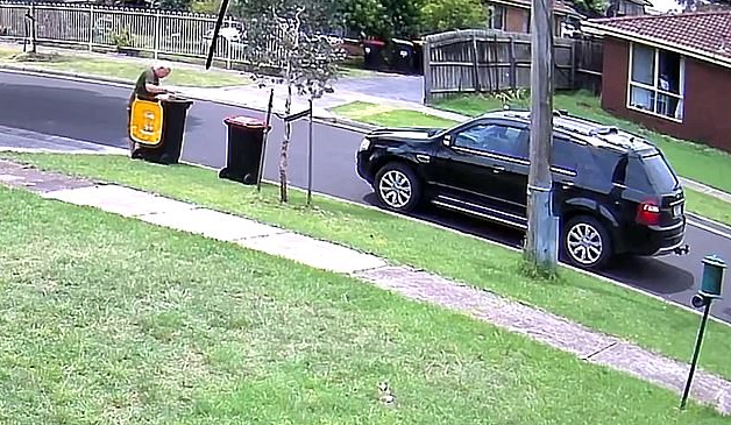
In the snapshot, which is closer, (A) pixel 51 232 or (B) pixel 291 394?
(B) pixel 291 394

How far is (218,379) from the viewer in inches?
244

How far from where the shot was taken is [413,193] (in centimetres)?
1520

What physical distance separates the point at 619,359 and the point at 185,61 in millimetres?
27067

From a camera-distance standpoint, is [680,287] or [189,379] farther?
[680,287]

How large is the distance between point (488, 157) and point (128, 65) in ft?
60.0

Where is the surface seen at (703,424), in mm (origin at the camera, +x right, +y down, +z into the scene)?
(2140, 1341, 6977)

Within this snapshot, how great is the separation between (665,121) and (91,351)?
2666cm

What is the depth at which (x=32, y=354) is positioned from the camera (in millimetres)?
6184

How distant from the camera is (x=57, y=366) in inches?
238

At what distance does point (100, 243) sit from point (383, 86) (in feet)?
73.9

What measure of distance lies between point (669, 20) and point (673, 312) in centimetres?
2223

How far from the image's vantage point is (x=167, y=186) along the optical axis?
519 inches

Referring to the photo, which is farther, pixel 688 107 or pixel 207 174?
pixel 688 107

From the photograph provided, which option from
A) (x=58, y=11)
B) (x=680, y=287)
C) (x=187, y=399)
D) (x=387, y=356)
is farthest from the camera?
(x=58, y=11)

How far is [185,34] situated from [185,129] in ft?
49.2

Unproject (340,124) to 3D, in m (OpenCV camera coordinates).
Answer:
(-0.53, -1.88, 23.37)

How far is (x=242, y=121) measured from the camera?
14718 mm

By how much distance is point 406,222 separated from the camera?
13992mm

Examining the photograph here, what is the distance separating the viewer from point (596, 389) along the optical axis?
23.6 feet

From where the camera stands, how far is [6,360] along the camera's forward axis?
6.04 meters

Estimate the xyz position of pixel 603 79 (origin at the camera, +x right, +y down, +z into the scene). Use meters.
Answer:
(7.17, -3.99, 33.19)

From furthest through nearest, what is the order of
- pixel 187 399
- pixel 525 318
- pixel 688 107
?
pixel 688 107, pixel 525 318, pixel 187 399
